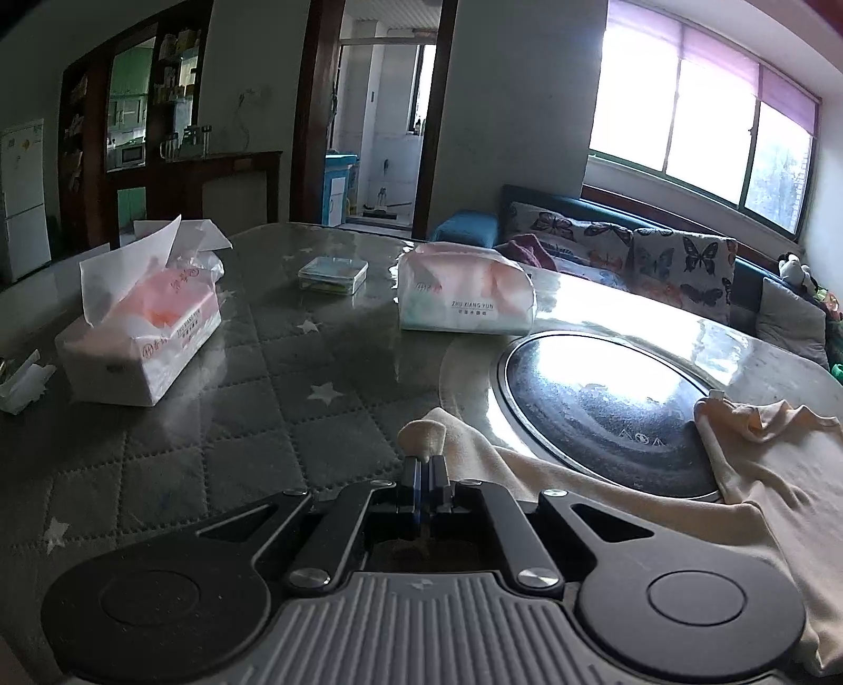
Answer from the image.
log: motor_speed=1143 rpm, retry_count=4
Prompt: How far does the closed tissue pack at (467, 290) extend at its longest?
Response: 12.2 cm

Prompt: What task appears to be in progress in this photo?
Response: Handling or folding a beige cloth

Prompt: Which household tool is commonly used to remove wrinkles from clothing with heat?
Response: An iron

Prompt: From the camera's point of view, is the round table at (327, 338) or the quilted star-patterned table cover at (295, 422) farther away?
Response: The round table

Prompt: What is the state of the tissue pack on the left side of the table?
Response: Opened, with tissue sticking out

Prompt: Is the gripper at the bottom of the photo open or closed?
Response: Closed

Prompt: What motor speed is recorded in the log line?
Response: 1143 rpm

